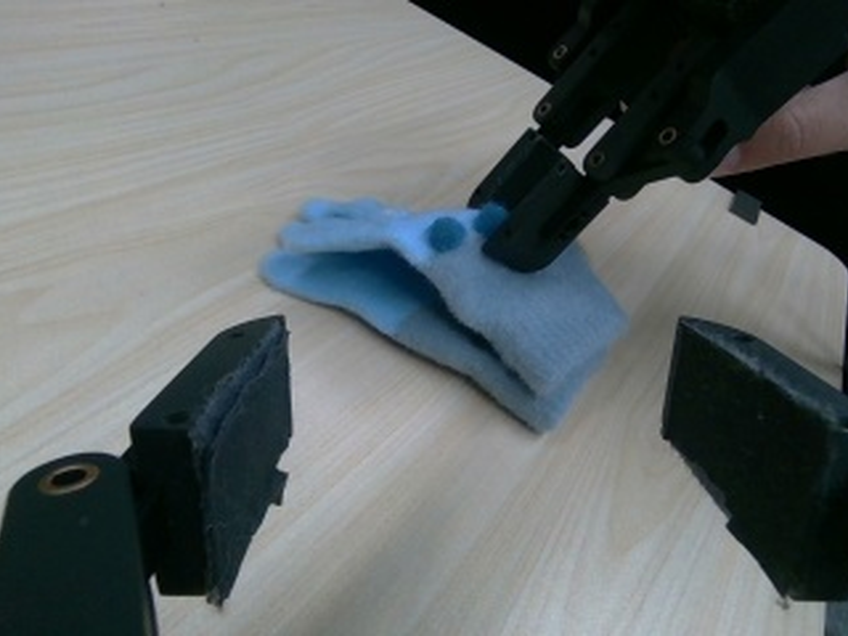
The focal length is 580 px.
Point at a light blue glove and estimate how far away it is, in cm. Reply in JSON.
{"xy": [520, 329], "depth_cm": 19.1}
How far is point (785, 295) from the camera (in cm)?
34.9
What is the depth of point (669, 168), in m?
0.163
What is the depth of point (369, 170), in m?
0.295
